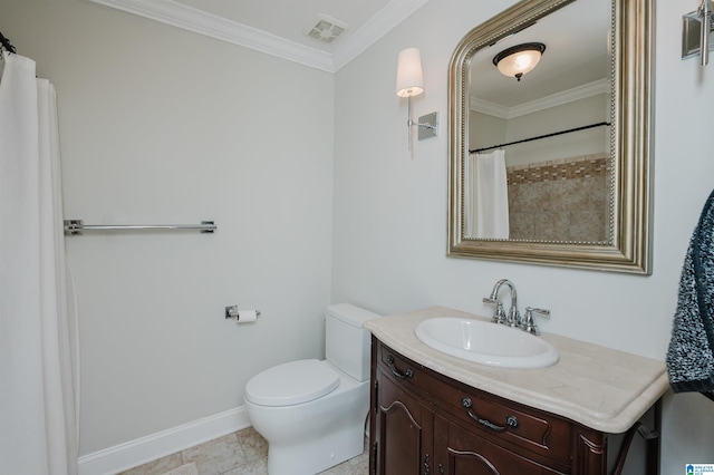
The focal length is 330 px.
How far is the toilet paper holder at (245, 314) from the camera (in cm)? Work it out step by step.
Endpoints: (224, 308), (258, 316)
True size ≈ 21.4 cm
Size in pixels = √((258 - 224)² + (316 - 308)²) = 35 px
Distance = focal length × true size / size in pixels = 330 × 21.4 / 35 = 201.8 cm
